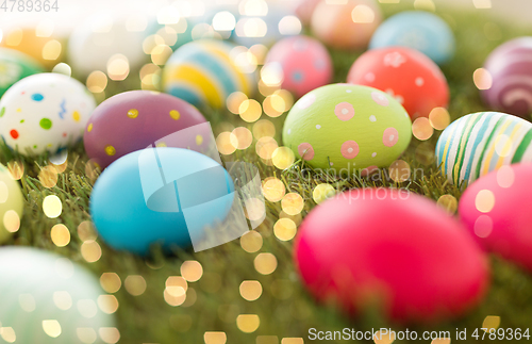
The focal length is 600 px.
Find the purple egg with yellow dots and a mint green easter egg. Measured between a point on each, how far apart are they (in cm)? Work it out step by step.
Purple egg with yellow dots: at (138, 125), depth ≈ 26.2 cm
Mint green easter egg: at (347, 129), depth ≈ 25.9 cm
Difference across the image ≈ 9.1 cm
Depth difference = 26.2 − 25.9 = 0.3 cm
Distance = √(difference across the image² + depth difference²) = √(9.1² + 0.3²) = 9.1 cm
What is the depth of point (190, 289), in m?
0.204
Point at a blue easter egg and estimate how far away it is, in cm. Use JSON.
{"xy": [160, 199], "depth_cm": 21.4}
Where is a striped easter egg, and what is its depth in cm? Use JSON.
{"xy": [206, 74], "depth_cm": 34.7}
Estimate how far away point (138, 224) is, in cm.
21.1
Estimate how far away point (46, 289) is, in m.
0.184
